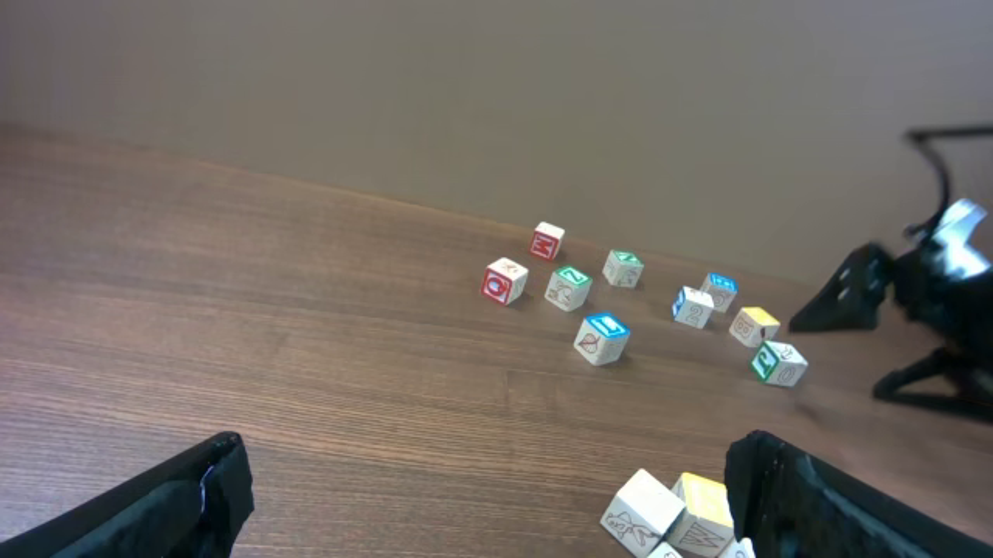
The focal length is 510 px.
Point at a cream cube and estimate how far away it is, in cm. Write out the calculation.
Position in the image: (753, 326)
Edge pixels: (742, 343), (765, 312)
Apparent size = √((765 - 742)² + (343 - 312)²) = 39 px
True size ≈ 3.9 cm
Depth = focal length · true size / apparent size = 510 · 3.9 / 39 = 51.0 cm
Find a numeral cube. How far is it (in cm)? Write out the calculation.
Position in the image: (778, 363)
Edge pixels: (767, 383), (790, 346)
Apparent size = √((790 - 767)² + (383 - 346)²) = 44 px
True size ≈ 4.1 cm
Depth = focal length · true size / apparent size = 510 · 4.1 / 44 = 47.5 cm
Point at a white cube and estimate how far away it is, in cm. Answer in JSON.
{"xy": [643, 512], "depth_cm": 26.8}
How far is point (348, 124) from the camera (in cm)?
56.8
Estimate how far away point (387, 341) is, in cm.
38.3
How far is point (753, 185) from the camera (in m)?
0.631
